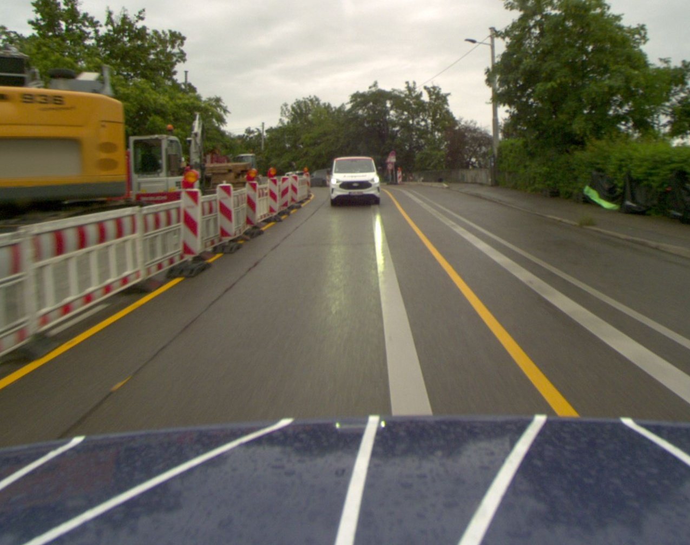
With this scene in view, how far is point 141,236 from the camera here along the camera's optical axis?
6888mm

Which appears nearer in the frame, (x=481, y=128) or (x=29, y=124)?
(x=29, y=124)

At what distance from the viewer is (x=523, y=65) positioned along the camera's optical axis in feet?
56.5

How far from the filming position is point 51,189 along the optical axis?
6777 mm

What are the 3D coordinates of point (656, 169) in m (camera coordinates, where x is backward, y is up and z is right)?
(-11.25, 2.44, 7.59)

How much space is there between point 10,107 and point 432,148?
40417mm

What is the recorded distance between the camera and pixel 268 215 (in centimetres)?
1449

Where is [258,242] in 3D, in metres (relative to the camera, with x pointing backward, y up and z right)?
(-11.49, 0.72, -1.93)

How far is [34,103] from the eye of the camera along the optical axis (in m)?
6.44

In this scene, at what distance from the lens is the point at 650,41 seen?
17931 mm

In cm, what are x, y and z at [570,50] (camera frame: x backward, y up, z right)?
(-1617, 791, 821)

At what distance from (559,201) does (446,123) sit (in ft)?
94.4

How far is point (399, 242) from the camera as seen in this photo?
1072 centimetres

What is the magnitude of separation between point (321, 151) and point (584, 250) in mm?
49892

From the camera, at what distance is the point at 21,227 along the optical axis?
692cm

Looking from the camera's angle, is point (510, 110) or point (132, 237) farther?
point (510, 110)

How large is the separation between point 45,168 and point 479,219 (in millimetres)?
11159

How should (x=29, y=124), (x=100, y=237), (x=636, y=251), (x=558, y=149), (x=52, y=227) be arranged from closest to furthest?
(x=100, y=237) → (x=29, y=124) → (x=52, y=227) → (x=636, y=251) → (x=558, y=149)

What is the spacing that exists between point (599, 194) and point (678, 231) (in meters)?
3.68

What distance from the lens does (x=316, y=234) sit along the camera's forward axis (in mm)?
12415

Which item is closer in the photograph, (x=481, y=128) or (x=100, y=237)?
(x=100, y=237)

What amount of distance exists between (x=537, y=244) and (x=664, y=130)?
11.7 meters

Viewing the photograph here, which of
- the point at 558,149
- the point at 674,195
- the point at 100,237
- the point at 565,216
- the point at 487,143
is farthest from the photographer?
the point at 487,143
